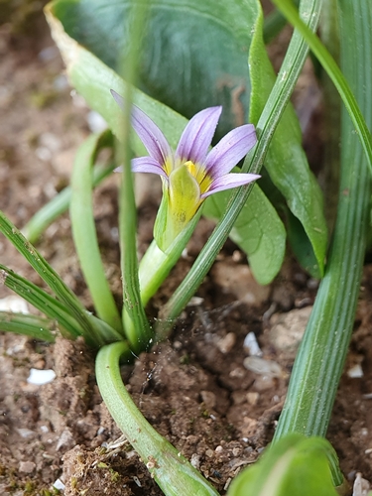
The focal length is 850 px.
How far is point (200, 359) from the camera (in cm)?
12.7
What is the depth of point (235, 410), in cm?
12.3
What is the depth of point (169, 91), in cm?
13.2
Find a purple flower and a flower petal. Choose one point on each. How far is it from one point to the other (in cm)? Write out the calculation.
Purple flower: pixel (190, 164), depth: about 11.2 cm
Flower petal: pixel (147, 132), depth: about 10.9 cm
Offset in the image plane: about 0.7 cm
Depth offset = 11.2 - 10.9 = 0.3 cm
Distance = sqrt(offset in the image plane^2 + depth offset^2) = sqrt(0.7^2 + 0.3^2) = 0.8 cm
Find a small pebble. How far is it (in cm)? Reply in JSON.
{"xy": [263, 366], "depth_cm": 12.6}
